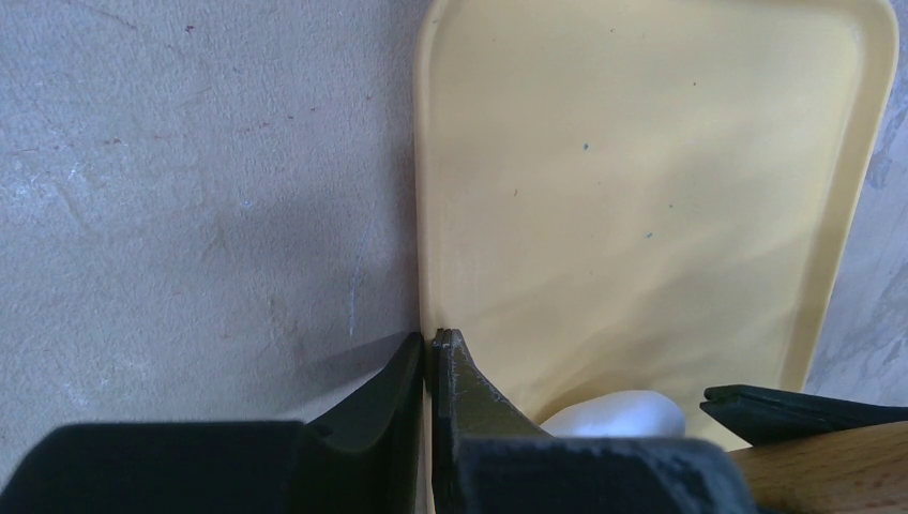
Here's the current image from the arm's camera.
In the left-right direction, the wooden rolling pin is displaced from the claw by 0.101 metres right.
With respect to the gripper tips, the lateral displacement of the yellow tray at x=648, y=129 is 0.076 metres right.
